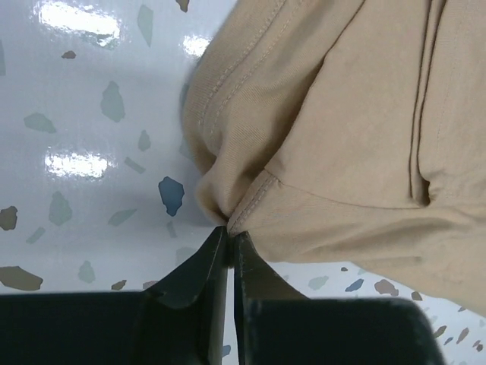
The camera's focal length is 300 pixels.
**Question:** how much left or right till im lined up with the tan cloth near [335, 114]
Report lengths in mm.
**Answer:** right 55

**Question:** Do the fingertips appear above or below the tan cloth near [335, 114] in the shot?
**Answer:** Below.

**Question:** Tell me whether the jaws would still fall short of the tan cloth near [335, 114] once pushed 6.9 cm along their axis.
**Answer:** No.

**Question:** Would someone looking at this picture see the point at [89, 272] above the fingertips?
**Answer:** No.

